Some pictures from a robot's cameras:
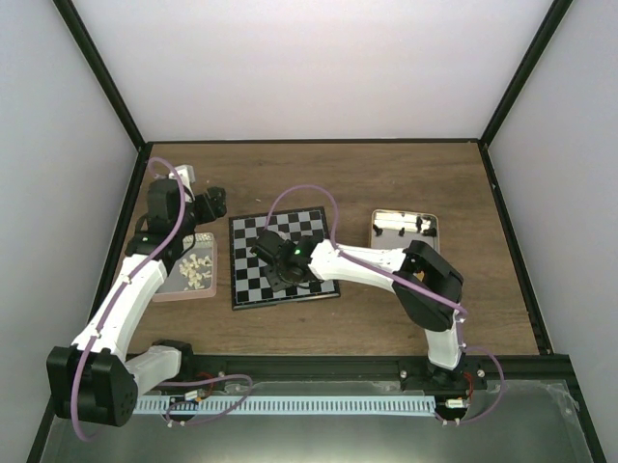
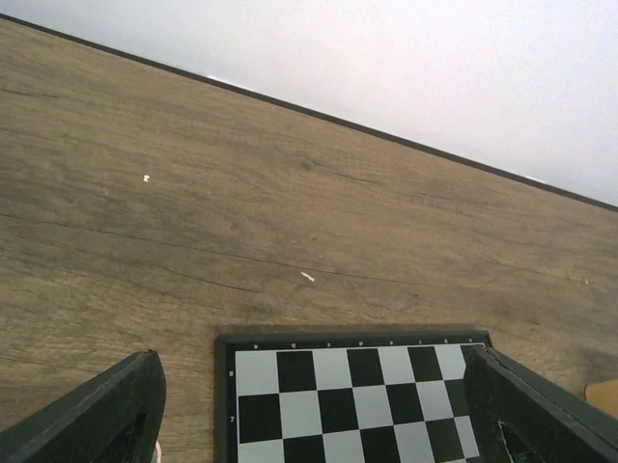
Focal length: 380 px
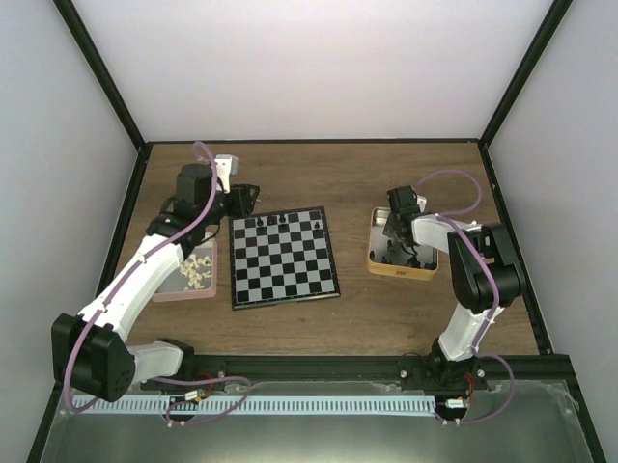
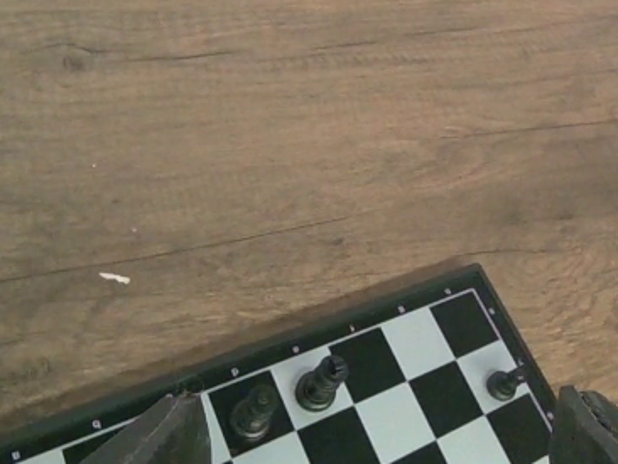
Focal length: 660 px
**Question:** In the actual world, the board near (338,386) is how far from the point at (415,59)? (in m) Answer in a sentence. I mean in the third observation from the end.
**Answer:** In the real scene, the board near (338,386) and the point at (415,59) are separated by 0.395 m, point to point.

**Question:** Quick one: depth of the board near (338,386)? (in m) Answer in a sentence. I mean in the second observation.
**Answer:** The estimated depth of the board near (338,386) from the camera is 0.308 m.

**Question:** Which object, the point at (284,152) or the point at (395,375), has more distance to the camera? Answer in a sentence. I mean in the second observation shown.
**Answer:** Between the point at (284,152) and the point at (395,375), the object deeper in the scene is the point at (284,152).

